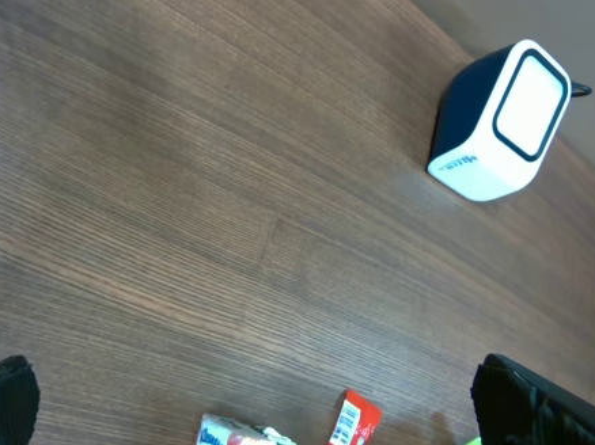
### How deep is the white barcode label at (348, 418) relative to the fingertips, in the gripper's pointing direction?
16.3 centimetres in the pointing direction.

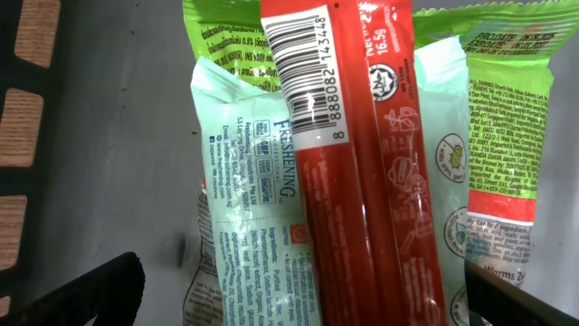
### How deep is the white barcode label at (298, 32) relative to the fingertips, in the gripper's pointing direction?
1.1 centimetres in the pointing direction.

